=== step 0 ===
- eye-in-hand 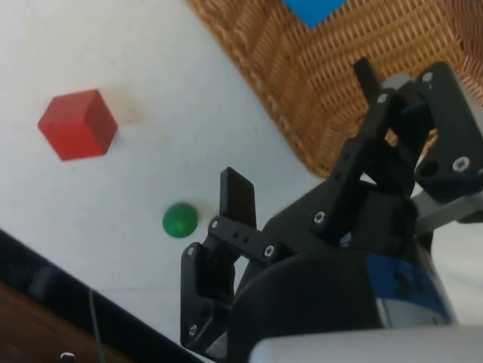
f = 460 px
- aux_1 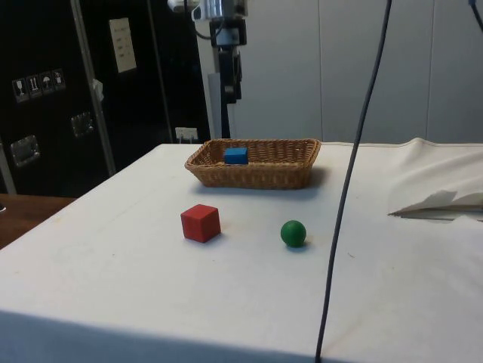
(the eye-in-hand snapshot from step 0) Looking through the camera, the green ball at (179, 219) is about 55.8 cm away.
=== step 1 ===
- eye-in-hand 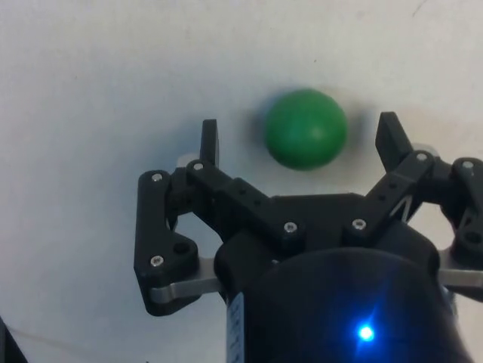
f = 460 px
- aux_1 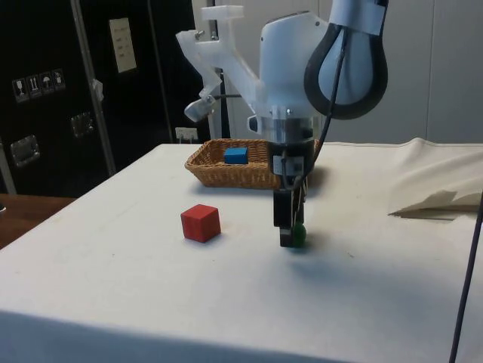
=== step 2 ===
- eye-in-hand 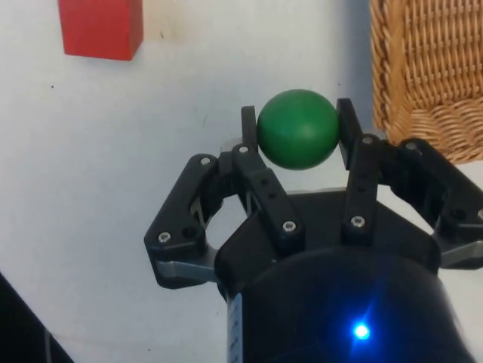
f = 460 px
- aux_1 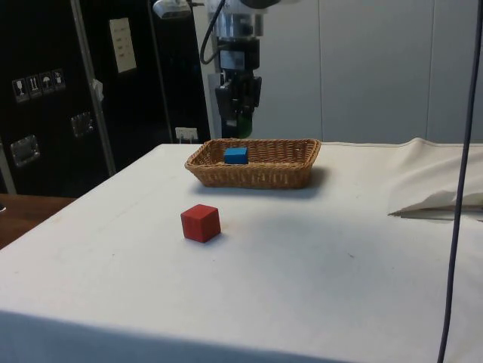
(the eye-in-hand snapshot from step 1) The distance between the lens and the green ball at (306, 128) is 22.9 cm.
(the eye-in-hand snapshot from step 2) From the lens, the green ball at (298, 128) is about 20.0 cm away.
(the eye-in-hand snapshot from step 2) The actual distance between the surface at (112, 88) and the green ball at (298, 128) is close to 26.3 cm.
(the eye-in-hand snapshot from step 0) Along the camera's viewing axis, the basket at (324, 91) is 43.2 cm out.
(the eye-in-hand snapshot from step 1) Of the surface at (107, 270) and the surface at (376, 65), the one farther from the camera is the surface at (107, 270).
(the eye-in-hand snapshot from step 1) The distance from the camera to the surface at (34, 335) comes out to 42.8 cm.
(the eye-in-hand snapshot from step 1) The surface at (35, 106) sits 26.9 cm from the camera.
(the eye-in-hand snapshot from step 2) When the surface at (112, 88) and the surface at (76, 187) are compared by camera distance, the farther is the surface at (76, 187).
